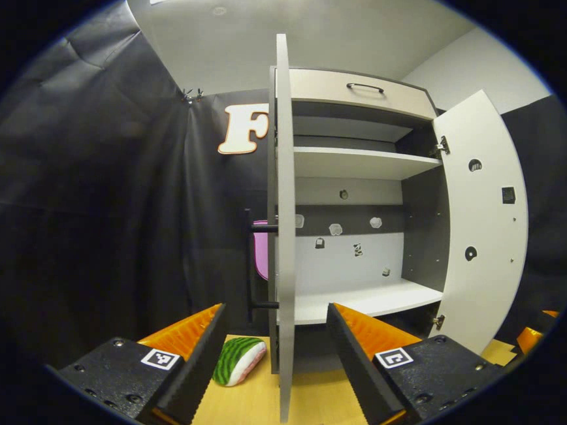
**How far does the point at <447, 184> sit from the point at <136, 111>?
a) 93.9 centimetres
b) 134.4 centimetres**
a

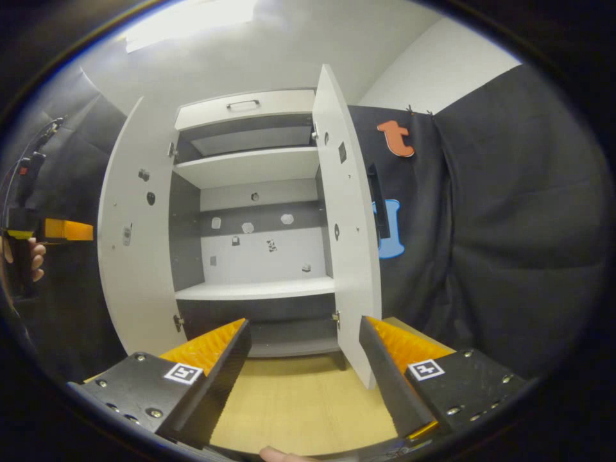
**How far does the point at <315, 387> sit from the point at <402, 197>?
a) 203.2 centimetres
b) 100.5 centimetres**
b

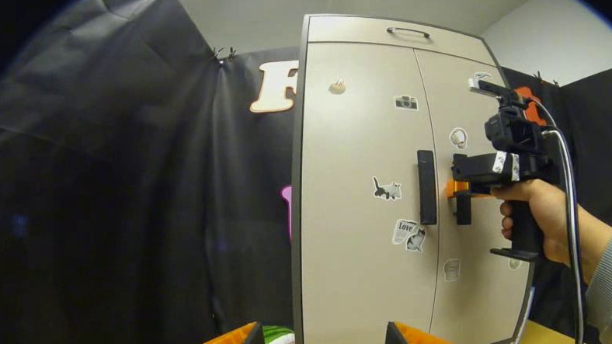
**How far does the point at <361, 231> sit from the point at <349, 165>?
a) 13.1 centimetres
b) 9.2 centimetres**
a

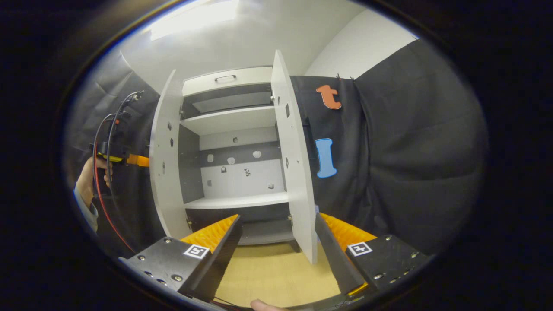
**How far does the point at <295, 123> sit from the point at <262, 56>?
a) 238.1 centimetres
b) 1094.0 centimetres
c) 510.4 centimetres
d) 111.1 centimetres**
a

